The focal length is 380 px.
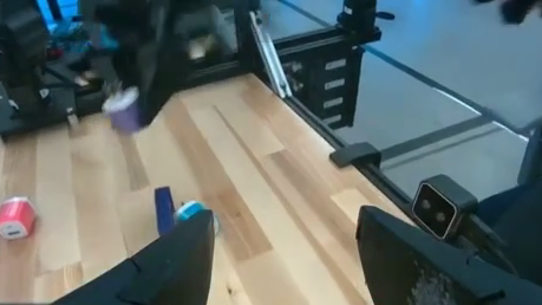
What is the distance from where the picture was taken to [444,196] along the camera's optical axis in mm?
347

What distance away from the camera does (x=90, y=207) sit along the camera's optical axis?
430 millimetres

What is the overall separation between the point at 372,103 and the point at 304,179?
1914mm

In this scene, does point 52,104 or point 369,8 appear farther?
point 369,8

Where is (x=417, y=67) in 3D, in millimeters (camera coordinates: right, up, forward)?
(973, 562, 2584)

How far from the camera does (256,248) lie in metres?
0.376

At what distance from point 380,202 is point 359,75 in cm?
44.1

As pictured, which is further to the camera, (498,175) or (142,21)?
(498,175)

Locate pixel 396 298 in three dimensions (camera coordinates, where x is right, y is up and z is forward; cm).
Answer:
(2.7, -3.2, 8.5)

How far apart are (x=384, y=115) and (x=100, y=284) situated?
220.6 centimetres

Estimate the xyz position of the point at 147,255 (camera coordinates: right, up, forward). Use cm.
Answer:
(-2.4, -2.0, 7.4)

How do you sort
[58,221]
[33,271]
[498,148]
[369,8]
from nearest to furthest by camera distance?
[33,271]
[58,221]
[369,8]
[498,148]

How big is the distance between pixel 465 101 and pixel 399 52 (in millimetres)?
754

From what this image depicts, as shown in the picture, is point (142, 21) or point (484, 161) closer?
point (142, 21)

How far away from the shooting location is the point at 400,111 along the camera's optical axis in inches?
85.49

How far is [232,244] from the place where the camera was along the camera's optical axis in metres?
0.382

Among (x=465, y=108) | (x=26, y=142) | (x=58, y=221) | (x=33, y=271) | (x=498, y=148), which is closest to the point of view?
(x=33, y=271)

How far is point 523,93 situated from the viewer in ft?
2.678

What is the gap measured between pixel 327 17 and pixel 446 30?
950 millimetres

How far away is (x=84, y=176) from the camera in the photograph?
47.7 cm

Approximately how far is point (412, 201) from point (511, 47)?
2909 mm

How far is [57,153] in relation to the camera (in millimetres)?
521

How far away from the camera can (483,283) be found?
0.065 m
